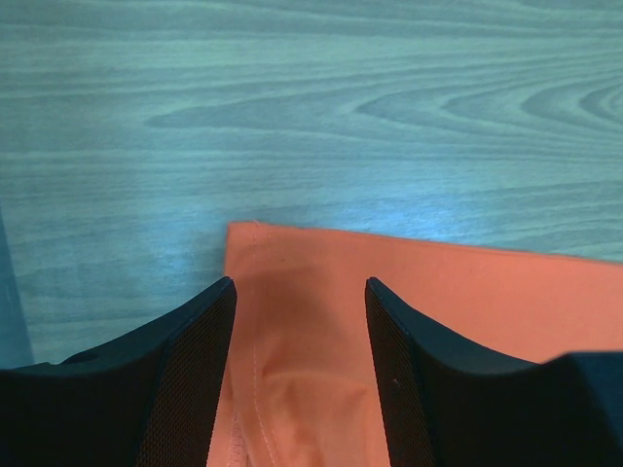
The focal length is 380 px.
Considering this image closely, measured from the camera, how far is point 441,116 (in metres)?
0.195

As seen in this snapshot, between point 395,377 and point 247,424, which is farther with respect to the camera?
point 247,424

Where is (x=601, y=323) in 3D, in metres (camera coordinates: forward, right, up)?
(0.213, 0.162, -0.048)

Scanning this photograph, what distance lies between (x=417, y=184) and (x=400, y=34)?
76 mm

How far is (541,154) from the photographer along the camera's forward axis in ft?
0.671

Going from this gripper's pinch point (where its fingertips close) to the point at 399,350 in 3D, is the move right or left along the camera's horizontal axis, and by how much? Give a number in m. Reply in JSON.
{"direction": "right", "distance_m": 0.026}

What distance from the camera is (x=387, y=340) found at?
10.5 centimetres

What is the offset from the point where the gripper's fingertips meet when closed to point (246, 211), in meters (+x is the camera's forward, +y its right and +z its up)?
(0.031, -0.026, 0.029)

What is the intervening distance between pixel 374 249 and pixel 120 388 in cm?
14.4

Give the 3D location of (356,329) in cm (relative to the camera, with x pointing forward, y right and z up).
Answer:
(19.0, 2.1, -4.5)

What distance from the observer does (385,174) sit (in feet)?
0.626

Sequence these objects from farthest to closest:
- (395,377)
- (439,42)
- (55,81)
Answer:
(439,42) → (55,81) → (395,377)

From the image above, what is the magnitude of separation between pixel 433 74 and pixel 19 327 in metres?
0.229

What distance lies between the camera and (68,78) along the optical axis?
0.166 meters

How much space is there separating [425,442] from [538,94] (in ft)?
0.665

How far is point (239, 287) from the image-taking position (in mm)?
179

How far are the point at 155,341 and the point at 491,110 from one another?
0.195 m

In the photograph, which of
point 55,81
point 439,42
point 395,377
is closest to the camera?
point 395,377

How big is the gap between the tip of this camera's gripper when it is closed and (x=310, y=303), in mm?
40

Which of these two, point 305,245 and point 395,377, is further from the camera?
point 305,245

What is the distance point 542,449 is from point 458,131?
181 mm

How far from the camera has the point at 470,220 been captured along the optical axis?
0.652 ft

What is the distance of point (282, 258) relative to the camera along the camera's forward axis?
0.600 feet

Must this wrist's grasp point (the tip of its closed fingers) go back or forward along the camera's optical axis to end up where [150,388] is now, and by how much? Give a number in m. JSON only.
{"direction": "back", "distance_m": 0.076}

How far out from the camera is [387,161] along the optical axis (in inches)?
7.51

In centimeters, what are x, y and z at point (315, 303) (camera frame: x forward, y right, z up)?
(18.6, 0.1, -3.1)

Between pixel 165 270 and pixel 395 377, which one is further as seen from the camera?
pixel 165 270
